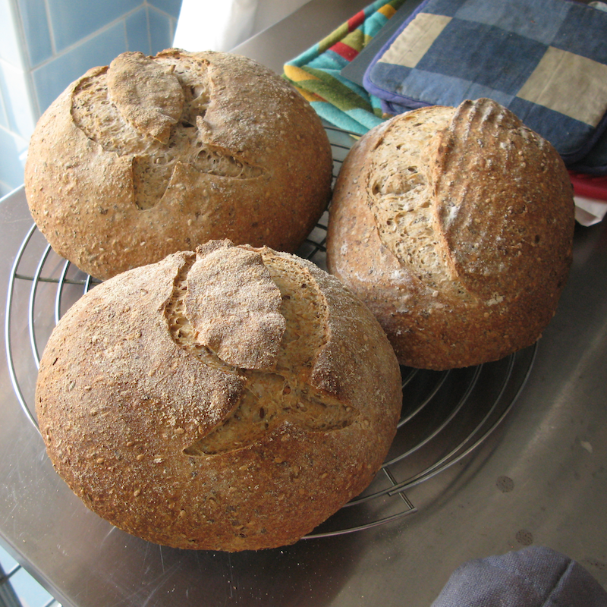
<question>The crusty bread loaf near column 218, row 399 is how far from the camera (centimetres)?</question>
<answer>46.2</answer>
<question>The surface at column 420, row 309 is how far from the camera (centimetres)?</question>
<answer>54.5</answer>
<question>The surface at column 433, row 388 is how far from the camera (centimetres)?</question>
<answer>60.6</answer>
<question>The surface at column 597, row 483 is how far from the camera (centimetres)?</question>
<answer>56.8</answer>
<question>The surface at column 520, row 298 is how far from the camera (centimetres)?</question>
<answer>54.2</answer>
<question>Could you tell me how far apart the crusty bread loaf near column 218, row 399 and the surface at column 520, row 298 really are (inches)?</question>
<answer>8.1</answer>
